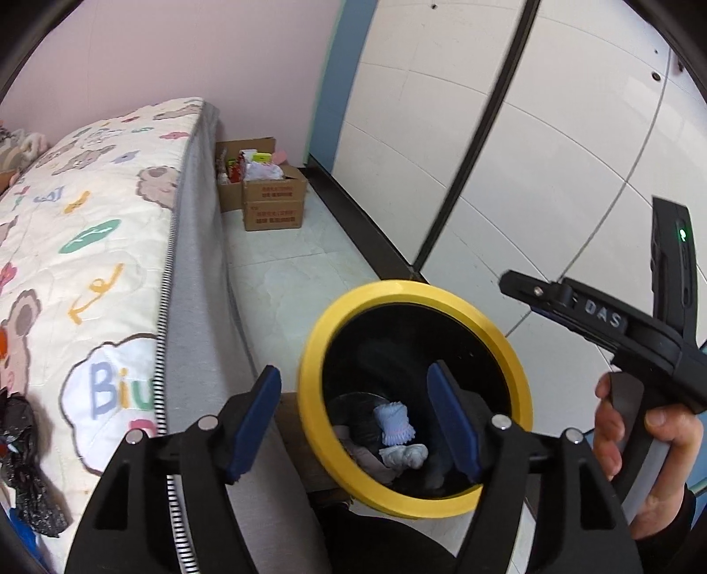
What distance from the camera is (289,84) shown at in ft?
3.704

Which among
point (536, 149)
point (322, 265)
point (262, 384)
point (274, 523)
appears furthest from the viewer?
point (322, 265)

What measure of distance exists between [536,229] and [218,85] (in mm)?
1545

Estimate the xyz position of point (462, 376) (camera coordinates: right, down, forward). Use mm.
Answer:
(160, 112, 368)

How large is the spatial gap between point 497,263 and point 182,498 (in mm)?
761

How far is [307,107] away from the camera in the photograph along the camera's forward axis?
1.293m

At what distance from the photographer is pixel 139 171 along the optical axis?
13.64 inches

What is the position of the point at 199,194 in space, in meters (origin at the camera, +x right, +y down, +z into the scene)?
(-0.282, -0.192, 0.410)

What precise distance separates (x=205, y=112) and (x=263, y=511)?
1.282m

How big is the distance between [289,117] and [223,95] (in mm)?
430

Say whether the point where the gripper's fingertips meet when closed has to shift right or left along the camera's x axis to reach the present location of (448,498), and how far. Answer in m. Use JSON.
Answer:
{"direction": "right", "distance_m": 0.085}

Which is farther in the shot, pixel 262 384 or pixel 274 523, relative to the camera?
pixel 274 523

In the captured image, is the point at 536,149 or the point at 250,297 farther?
the point at 250,297

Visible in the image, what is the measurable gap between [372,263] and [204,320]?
3.240ft

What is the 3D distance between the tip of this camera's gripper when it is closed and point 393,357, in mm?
292

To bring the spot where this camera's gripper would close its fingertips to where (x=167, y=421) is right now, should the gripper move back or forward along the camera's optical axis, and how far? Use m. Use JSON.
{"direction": "forward", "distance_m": 0.028}

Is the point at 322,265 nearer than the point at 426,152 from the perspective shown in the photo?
No

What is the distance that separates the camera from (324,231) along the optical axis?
130.9 centimetres

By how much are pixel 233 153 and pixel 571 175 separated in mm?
1563

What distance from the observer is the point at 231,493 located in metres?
0.143

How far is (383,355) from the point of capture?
40.9 cm

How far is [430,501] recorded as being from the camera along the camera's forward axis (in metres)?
0.174

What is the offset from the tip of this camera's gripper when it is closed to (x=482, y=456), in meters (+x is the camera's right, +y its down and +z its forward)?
(0.036, 0.009, -0.069)

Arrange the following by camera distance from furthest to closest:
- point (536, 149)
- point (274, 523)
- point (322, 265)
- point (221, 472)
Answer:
point (322, 265) → point (536, 149) → point (274, 523) → point (221, 472)

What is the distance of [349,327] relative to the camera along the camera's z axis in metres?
0.309

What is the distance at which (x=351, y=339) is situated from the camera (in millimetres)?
340

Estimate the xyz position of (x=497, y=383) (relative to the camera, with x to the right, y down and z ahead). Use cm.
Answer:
(19.0, 11.1, 31.3)
